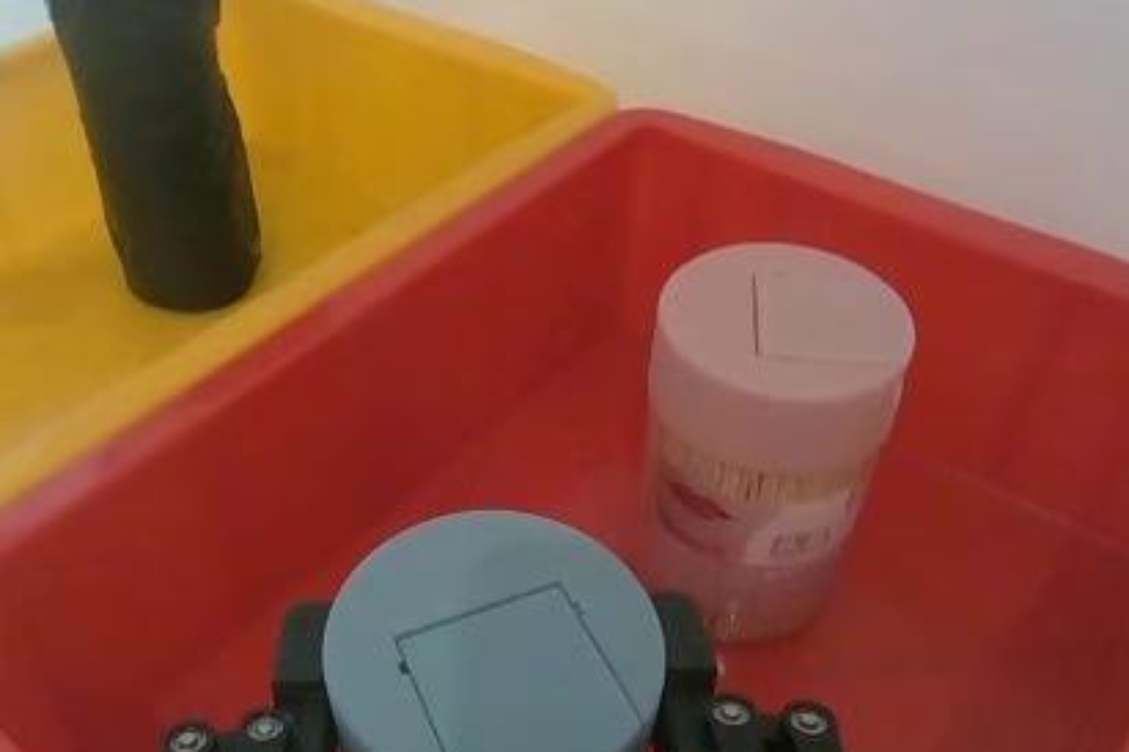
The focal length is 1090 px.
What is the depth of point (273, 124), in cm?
41.3
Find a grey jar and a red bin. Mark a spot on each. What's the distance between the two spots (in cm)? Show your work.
Grey jar: pixel (490, 665), depth ≈ 15.6 cm
Red bin: pixel (248, 374), depth ≈ 22.6 cm
Gap across the image ≈ 6.4 cm
Depth gap = 22.6 - 15.6 = 7.0 cm
Distance = √(gap across the image² + depth gap²) = √(6.4² + 7.0²) = 9.5 cm
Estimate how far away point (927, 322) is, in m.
0.27
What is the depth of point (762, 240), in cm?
29.1
